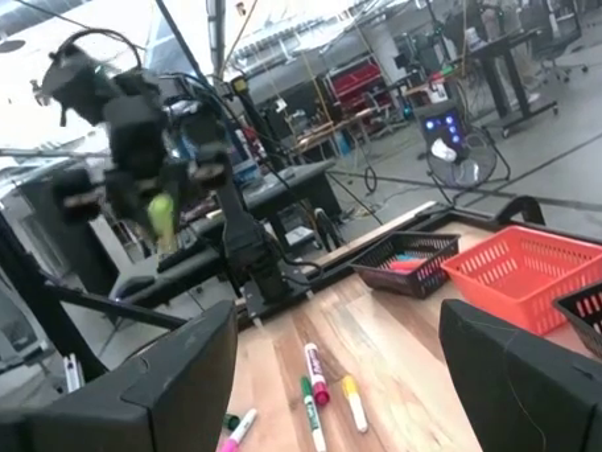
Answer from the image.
Which of these is nearer to the robot's fingertips: the green marker near column 314, row 423 or the pink-capped marker near column 244, row 427? Return JSON. -> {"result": "green marker"}
